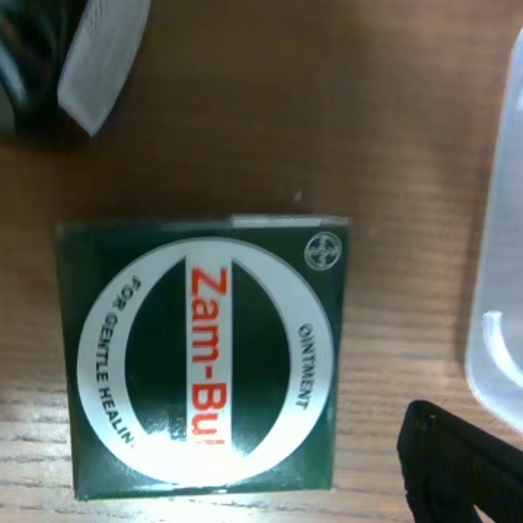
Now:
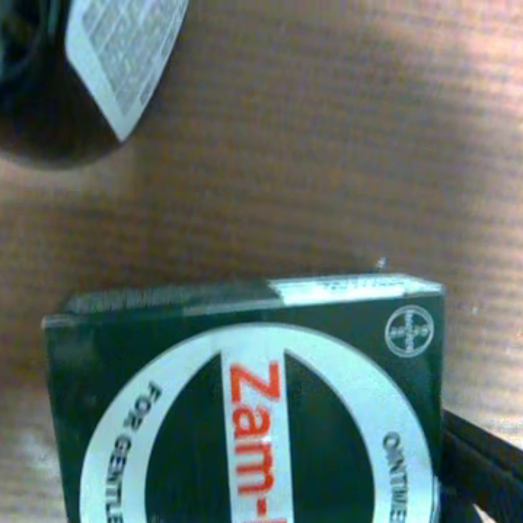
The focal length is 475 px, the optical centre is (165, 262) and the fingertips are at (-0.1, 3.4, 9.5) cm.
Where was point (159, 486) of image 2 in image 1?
[136, 352]
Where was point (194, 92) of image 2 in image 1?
[146, 92]
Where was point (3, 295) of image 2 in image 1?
[5, 233]
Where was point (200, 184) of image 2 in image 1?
[158, 155]
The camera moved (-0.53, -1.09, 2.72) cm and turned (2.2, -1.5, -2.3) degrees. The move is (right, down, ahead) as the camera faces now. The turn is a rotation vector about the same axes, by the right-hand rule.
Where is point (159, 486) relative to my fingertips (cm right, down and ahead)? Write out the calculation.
In image 1: (136, 352)
Lens distortion: small
With the camera's turn undone = (136, 352) rotated by (-2.2, 1.5, 2.3) degrees = (144, 370)
Disparity in y = 370 - 486 = -116 px
Pixels from centre = 370 - 262 = 108 px
Depth = (focal length × move down - pixels from centre × move ahead) / disparity = (475 × (-1.09) - 108 × 2.72) / (-116) = (-517.75 - 293.76) / (-116) = -811.51 / (-116) = 7.0 cm
Right of the camera = (x - centre x) × depth / focal length = (159 - 165) × 7.0 / 475 = -0.1 cm
Down from the camera = (y - centre y) × depth / focal length = (486 - 262) × 7.0 / 475 = 3.3 cm
Offset = (right, down, depth) - fingertips = (-0.1, 3.3, 7.0) - (-0.1, 3.4, 9.5) = (0.0, -0.1, -2.5) cm
Between the fingers? maybe
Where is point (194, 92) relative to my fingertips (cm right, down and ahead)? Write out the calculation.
In image 1: (146, 92)
Lens distortion: small
With the camera's turn undone = (146, 92) rotated by (-2.2, 1.5, 2.3) degrees = (165, 112)
Disparity in x = 165 - 194 = -29 px
Pixels from centre = 165 - 165 = 0 px
Depth = (focal length × move right - pixels from centre × move ahead) / disparity = (475 × (-0.53) - 0 × 2.72) / (-29) = (-251.75 - 0) / (-29) = -251.75 / (-29) = 8.7 cm
Right of the camera = (x - centre x) × depth / focal length = (194 - 165) × 8.7 / 475 = 0.5 cm
Down from the camera = (y - centre y) × depth / focal length = (92 - 262) × 8.7 / 475 = -3.1 cm
Offset = (right, down, depth) - fingertips = (0.5, -3.1, 8.7) - (-0.1, 3.4, 9.5) = (0.6, -6.5, -0.8) cm
Between the fingers? no
